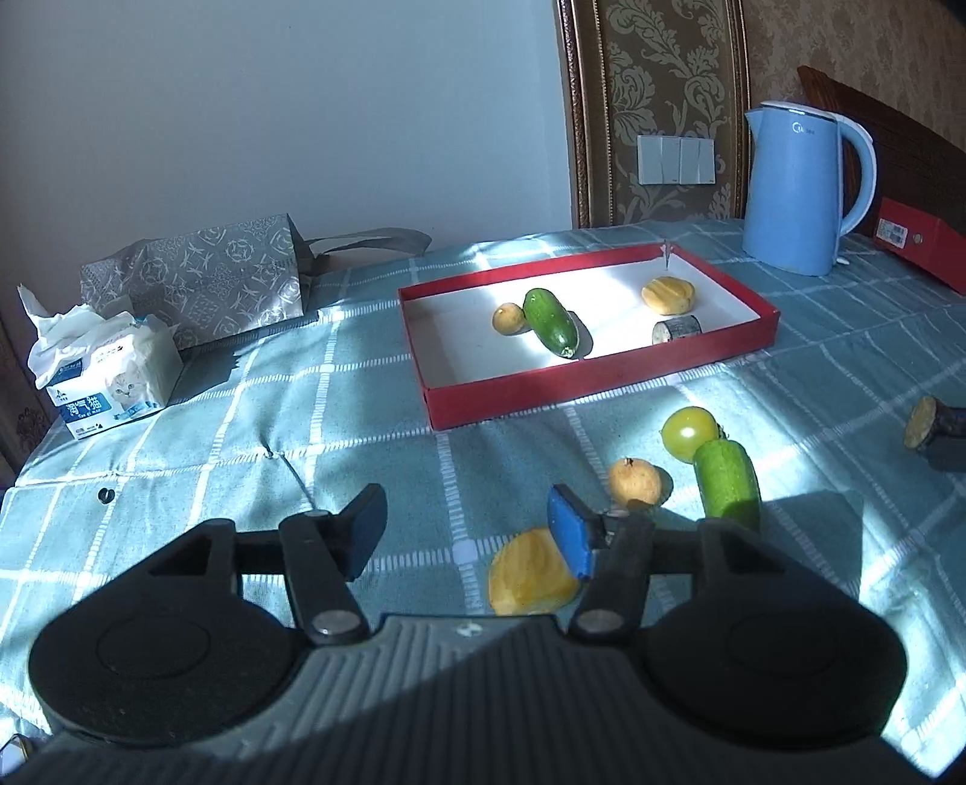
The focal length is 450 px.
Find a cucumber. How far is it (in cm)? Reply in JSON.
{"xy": [548, 317], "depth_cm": 35.4}
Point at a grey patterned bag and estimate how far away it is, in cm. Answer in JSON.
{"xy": [223, 282], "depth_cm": 44.2}
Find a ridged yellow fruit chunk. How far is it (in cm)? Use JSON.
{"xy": [531, 579], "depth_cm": 17.9}
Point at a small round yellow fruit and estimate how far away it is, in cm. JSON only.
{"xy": [632, 478], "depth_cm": 22.0}
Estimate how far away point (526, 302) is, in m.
0.382
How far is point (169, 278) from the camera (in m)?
0.418
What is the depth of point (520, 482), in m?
0.258
